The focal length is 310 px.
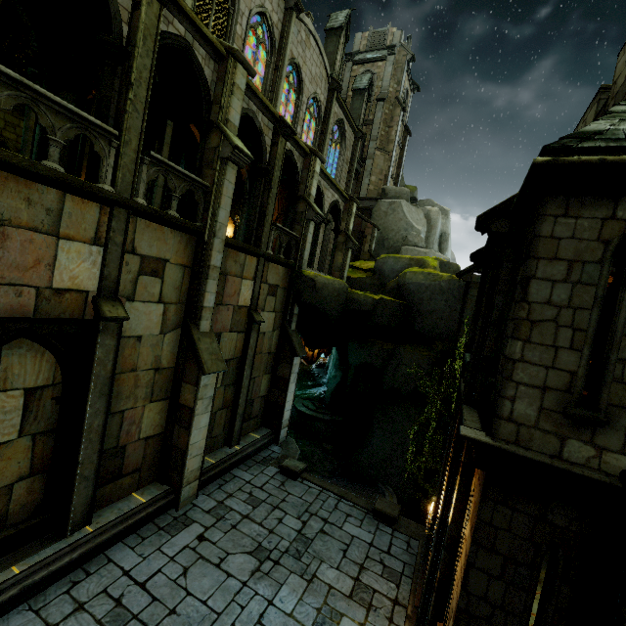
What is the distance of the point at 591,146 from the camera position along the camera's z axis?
4.49 metres

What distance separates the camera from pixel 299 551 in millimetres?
9078

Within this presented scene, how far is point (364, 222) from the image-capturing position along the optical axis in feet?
95.6

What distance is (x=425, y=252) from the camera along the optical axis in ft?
84.1

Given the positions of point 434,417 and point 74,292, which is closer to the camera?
point 74,292

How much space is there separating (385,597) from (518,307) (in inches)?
325

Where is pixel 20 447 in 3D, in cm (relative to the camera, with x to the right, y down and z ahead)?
(-618, 284, 660)

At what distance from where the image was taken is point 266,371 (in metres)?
15.0

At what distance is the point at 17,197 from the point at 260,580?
1009 cm

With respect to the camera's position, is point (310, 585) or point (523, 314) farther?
point (310, 585)

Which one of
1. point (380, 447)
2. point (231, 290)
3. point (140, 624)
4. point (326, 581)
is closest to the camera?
point (140, 624)

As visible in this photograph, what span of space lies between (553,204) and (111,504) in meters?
12.3

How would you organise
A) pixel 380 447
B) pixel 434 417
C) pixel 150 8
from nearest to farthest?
pixel 150 8, pixel 434 417, pixel 380 447

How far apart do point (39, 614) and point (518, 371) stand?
10.2 meters

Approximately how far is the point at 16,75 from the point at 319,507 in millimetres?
13542

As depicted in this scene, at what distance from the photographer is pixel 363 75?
2706cm

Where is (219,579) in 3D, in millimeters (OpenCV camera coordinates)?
(-2315, 6606, 7758)

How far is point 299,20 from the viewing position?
56.9ft

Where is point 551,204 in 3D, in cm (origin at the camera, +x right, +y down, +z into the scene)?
(355, -161, 466)

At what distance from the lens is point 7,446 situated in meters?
6.40

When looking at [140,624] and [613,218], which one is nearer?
[613,218]

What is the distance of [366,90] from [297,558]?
31.6 m

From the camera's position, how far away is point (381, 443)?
16344 millimetres
